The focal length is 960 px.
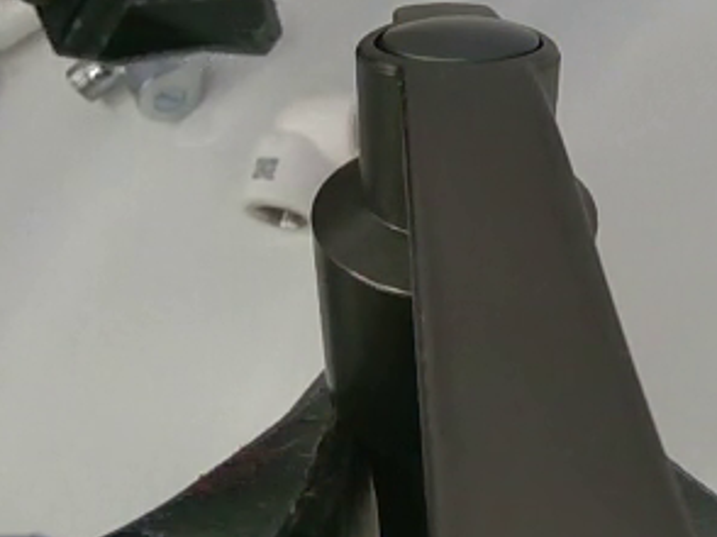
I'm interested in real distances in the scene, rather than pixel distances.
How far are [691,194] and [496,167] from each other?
0.956ft

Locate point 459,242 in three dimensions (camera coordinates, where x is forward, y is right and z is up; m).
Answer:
(0.067, 0.007, 0.002)

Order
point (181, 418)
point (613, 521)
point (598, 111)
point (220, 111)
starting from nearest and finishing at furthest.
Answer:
point (613, 521) < point (598, 111) < point (181, 418) < point (220, 111)

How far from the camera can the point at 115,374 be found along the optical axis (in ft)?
1.424

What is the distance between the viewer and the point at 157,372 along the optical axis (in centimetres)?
42.4

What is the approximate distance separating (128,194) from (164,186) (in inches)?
0.81

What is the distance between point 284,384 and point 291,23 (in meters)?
0.177

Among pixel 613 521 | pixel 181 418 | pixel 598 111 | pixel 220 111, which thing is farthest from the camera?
pixel 220 111

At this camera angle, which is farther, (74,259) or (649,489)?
(74,259)

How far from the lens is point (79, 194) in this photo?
1.584 feet

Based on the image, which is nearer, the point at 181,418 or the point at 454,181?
the point at 454,181

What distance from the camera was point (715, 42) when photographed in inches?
14.07

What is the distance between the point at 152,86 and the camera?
451 mm

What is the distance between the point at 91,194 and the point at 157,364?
4.07 inches

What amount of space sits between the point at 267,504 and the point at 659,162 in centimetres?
29.7

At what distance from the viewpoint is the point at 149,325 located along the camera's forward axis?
0.435 m

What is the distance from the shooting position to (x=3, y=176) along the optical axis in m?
0.511

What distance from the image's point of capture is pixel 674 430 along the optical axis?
0.316 meters

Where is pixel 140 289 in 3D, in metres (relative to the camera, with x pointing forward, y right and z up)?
(0.444, -0.096, -0.009)

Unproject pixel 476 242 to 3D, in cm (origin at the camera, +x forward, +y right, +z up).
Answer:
(6.7, 0.8, 0.2)

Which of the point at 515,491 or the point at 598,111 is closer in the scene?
the point at 515,491

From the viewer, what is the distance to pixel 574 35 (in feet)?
1.271

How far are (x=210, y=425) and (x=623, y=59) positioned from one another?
224 millimetres
